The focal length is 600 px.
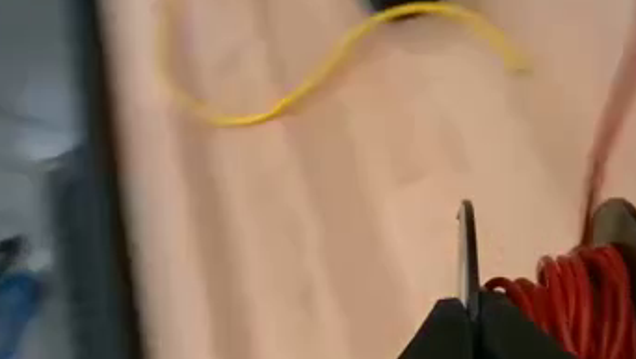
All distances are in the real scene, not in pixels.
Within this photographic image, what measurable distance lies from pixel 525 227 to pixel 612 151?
0.053 metres

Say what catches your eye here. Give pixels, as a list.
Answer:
- thin yellow cord [307,86]

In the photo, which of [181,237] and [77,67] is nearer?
[181,237]

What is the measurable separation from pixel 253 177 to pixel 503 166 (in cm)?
16.2

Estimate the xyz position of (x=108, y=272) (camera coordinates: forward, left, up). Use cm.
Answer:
(41.1, 13.2, -6.1)

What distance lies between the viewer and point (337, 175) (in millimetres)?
348

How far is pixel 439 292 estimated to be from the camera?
290 mm

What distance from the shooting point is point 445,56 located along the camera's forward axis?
326 mm

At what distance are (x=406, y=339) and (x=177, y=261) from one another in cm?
17.6

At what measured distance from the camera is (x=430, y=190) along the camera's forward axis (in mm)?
309

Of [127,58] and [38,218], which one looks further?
[38,218]

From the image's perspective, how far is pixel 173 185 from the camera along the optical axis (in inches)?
16.86

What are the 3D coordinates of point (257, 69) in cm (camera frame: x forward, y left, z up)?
(41.0, 3.8, 7.1)

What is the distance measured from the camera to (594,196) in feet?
0.846

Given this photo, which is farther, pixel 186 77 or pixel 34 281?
pixel 34 281

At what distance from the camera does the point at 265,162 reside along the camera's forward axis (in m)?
0.384

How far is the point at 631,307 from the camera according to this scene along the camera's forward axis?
0.102m

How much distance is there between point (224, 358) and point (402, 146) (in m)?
0.163
